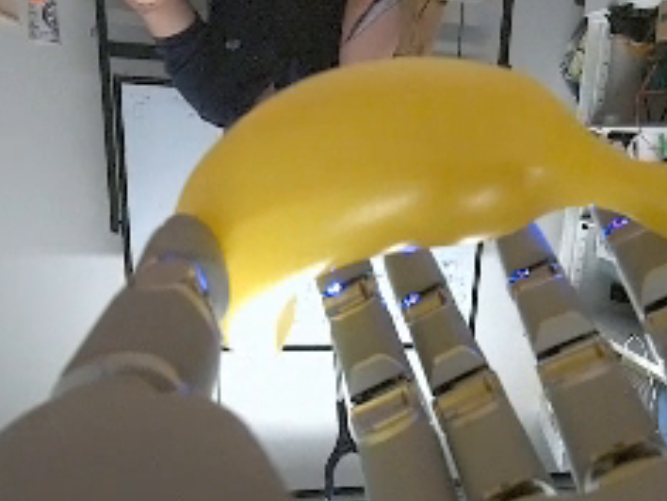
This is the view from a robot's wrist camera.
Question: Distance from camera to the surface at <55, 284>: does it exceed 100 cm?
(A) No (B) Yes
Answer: B

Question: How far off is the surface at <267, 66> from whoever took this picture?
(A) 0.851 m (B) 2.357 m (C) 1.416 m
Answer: C

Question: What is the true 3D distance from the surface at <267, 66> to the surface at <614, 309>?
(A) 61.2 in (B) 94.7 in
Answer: A

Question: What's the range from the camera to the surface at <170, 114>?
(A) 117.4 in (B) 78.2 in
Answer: B

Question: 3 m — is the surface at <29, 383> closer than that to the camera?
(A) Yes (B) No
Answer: A

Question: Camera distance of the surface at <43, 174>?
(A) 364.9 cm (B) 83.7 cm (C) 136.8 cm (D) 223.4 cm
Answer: D

